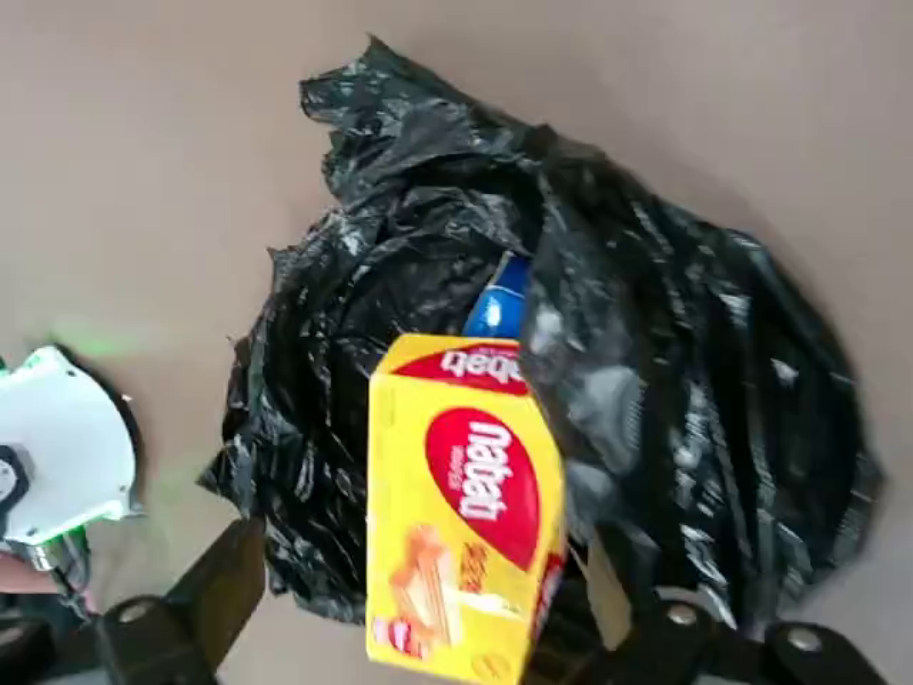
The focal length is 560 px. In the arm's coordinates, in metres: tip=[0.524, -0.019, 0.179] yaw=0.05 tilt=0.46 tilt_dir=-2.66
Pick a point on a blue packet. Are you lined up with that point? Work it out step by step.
Blue packet: at (497, 301)
Spot straight below the gripper: (526, 414)
Offset right in the image ≈ -0.025 m
Offset up in the image ≈ 0.039 m
Image right, in the arm's axes = (cos(yaw), sin(yaw)) = (cos(0.05), sin(0.05)) = (0.999, 0.050)
Image up, in the arm's axes = (-sin(yaw), cos(yaw)) = (-0.050, 0.999)
Move = offset right × image right + offset up × image up = -0.025 × (0.999, 0.050) + 0.039 × (-0.050, 0.999) = (-0.027, 0.038) m
Target = tip + move = (0.524, -0.019) + (-0.027, 0.038) = (0.497, 0.019) m
Distance to move = √((-0.027)² + 0.038²) = 0.047 m
Lined up (within 0.02 m)? 0.047 ≥ 0.02, so no
